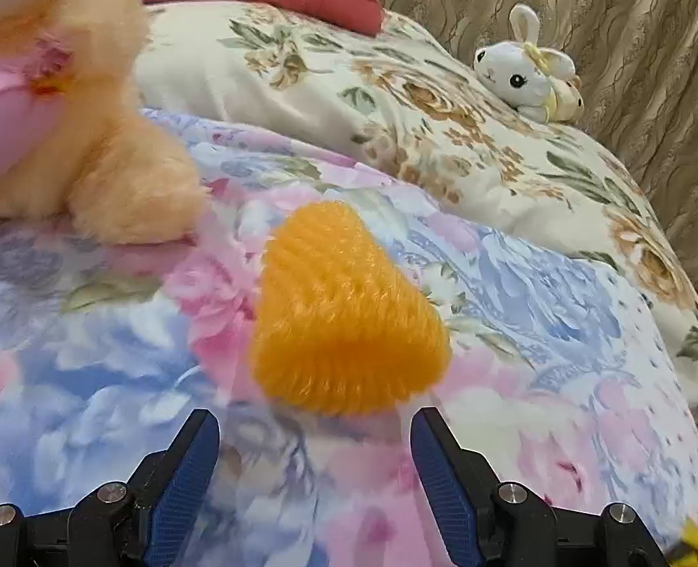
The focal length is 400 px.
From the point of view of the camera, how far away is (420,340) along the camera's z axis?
4.82 inches

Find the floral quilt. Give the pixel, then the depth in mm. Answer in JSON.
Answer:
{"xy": [6, 341], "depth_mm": 116}

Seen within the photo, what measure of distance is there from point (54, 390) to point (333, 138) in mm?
326

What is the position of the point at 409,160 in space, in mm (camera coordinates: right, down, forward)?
(59, -118, 370)

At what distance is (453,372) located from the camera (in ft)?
0.603

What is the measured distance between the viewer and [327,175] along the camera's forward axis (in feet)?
0.922

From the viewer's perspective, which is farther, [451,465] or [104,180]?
[104,180]

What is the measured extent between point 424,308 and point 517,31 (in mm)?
734

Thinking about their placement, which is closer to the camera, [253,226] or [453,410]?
[453,410]

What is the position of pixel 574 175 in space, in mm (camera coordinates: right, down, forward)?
(294, -144, 449)

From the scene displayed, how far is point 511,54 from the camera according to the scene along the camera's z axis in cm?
58.6

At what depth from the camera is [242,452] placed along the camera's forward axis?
124 millimetres

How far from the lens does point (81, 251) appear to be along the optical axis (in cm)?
16.0

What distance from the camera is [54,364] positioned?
0.392 feet

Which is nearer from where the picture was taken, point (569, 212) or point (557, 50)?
point (569, 212)

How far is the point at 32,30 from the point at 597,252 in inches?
18.74

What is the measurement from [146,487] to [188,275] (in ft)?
0.376

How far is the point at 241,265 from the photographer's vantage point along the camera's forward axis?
0.186m

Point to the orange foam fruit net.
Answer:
[347,312]
